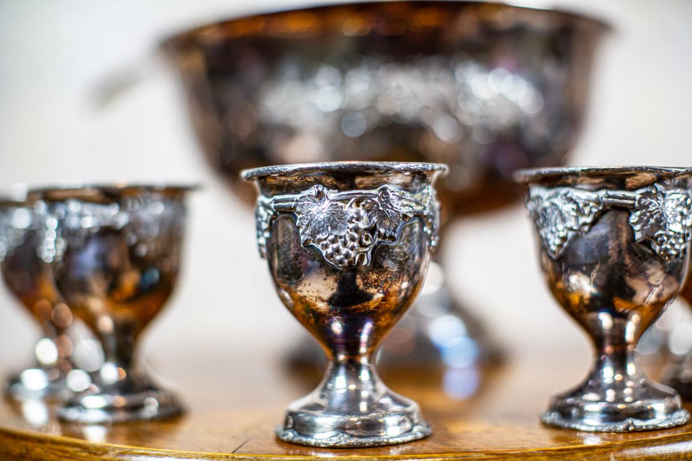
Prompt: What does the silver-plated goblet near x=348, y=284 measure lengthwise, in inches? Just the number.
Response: 3.8

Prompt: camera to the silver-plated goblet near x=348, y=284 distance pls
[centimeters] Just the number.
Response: 45.3

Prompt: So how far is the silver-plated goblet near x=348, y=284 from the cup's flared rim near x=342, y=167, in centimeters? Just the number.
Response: 4.0

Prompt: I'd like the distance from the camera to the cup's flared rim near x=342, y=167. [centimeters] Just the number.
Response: 44.6

